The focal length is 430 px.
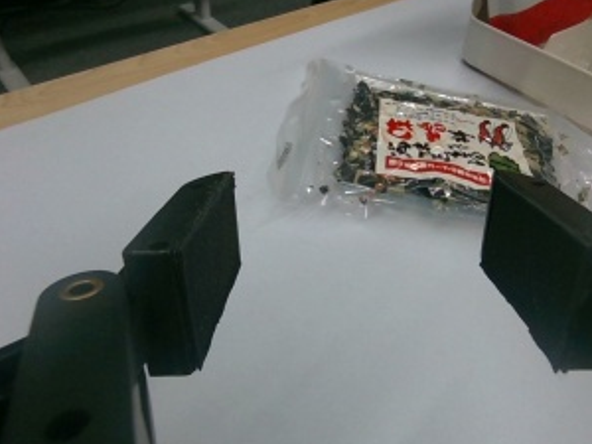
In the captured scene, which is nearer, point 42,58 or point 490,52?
point 490,52

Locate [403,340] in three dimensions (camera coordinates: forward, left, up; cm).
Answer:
(23.2, -6.0, -6.5)

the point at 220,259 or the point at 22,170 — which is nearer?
the point at 220,259

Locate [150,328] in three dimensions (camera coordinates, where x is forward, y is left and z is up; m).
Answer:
(0.079, 0.026, -0.019)

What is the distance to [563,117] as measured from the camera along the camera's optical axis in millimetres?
368

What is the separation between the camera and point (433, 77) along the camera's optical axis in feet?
1.386

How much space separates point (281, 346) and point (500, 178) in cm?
16.0

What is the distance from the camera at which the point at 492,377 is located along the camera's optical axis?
220mm

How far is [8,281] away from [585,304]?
0.883 feet

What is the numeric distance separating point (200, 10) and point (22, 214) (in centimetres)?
176.4

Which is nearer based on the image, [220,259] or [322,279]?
[220,259]

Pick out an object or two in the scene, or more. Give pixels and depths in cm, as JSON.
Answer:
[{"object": "packet", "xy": [431, 148], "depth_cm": 32.0}]

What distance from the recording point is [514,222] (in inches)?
3.60

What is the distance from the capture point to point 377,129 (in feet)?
1.095

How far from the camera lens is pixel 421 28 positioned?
1.641 ft

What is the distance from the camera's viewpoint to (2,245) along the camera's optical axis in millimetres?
260

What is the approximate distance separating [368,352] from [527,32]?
0.367 m

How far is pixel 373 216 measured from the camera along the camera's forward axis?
0.959 ft
